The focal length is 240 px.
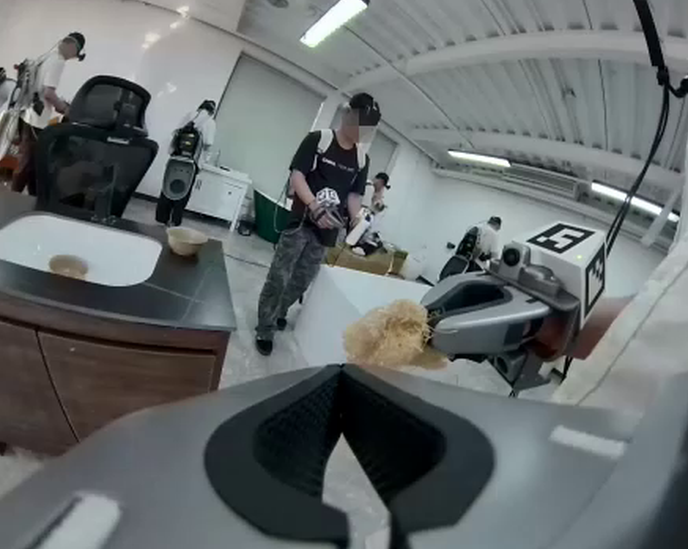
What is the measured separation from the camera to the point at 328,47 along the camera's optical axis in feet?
7.624

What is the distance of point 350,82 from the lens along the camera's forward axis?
3.012 metres

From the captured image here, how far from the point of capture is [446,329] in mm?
142

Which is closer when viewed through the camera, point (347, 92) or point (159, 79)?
point (159, 79)

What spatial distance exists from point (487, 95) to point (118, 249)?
3.414m

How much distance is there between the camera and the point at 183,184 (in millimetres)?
2005

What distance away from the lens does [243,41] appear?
7.503ft

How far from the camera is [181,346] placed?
0.385 meters

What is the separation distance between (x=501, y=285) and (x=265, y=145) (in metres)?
4.006

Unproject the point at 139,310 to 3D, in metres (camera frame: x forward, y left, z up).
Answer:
(0.345, 0.361, -0.073)

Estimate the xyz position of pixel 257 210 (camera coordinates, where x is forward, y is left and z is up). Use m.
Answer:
(3.308, 1.287, 0.945)

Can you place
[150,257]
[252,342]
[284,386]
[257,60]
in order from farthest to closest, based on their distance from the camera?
[257,60]
[252,342]
[150,257]
[284,386]

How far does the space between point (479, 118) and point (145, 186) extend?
15.652ft

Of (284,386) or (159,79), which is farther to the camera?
(159,79)

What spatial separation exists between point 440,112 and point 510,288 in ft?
12.047

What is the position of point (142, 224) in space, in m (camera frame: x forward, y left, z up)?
(0.608, 0.641, 0.146)

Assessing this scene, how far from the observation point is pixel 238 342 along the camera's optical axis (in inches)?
57.59

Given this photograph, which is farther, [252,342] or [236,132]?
[236,132]

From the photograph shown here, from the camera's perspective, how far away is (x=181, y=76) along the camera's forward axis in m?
2.140

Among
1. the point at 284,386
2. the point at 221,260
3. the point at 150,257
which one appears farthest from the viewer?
the point at 221,260

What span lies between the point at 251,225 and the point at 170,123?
1.865 metres

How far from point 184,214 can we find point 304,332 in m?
2.695

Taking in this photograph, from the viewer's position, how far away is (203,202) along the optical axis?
286.2cm
